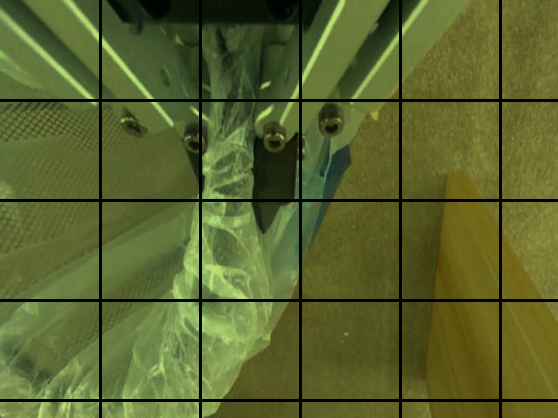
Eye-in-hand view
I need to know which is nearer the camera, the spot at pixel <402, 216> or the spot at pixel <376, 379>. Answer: spot at pixel <402, 216>
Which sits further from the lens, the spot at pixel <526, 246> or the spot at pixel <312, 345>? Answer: spot at pixel <312, 345>
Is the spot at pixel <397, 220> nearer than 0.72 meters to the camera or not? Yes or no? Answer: yes
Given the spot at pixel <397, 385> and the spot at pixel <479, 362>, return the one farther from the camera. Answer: spot at pixel <397, 385>
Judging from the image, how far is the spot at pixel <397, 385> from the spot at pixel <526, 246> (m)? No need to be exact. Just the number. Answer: 0.33
